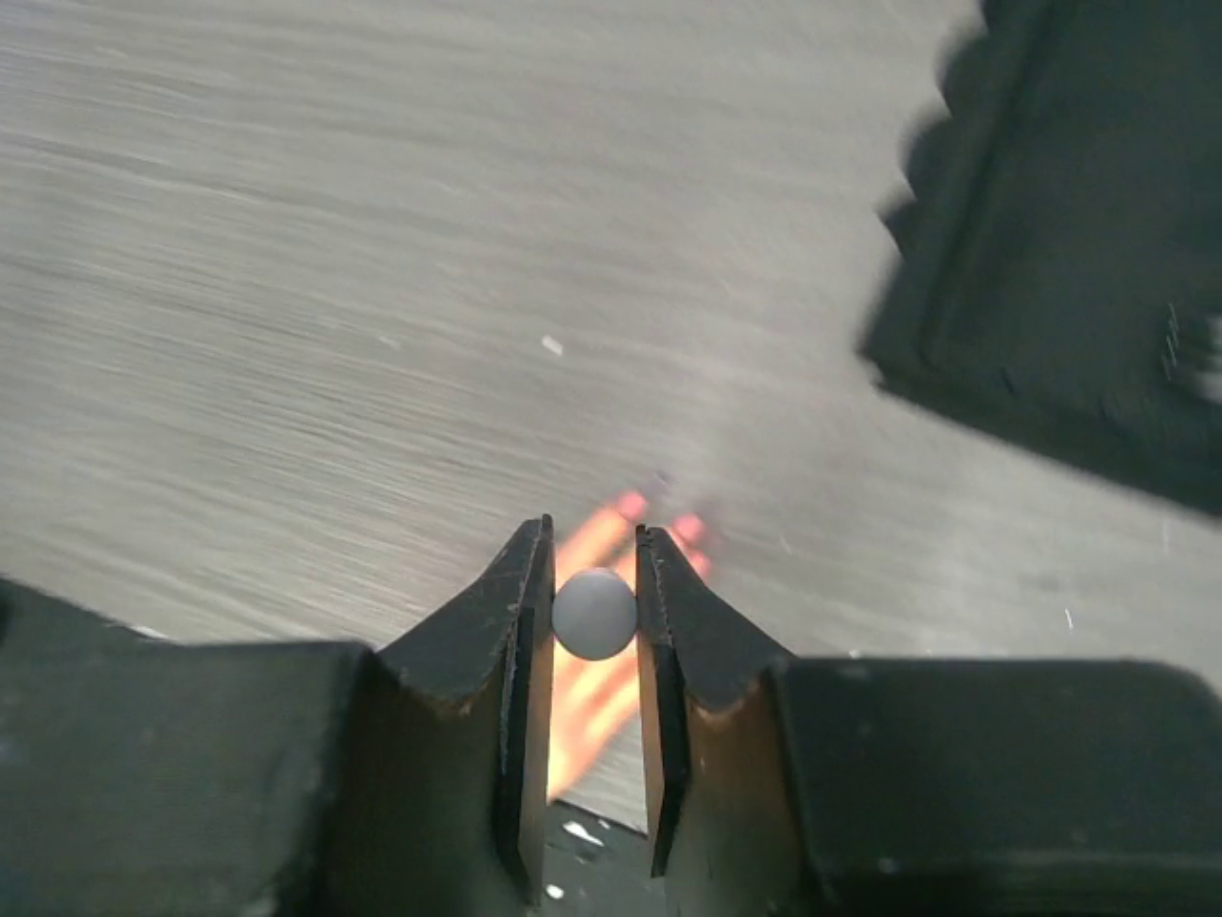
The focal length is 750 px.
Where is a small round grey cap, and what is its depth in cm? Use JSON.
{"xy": [596, 602], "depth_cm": 11.7}
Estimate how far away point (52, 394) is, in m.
0.393
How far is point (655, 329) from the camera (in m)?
0.328
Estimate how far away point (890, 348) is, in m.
0.298
